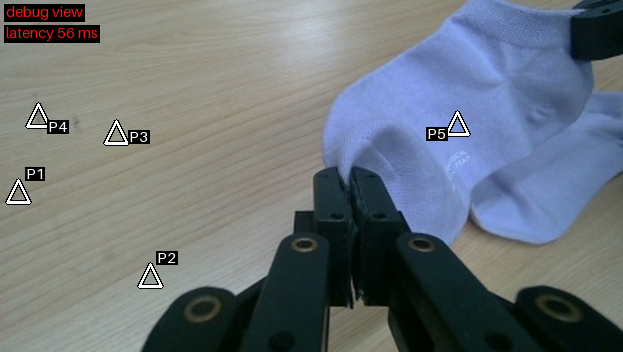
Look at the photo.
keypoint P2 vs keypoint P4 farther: keypoint P4
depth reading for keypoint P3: 0.210 meters
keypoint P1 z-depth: 0.183 meters
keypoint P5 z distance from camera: 0.149 meters
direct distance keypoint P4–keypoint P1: 0.058 meters
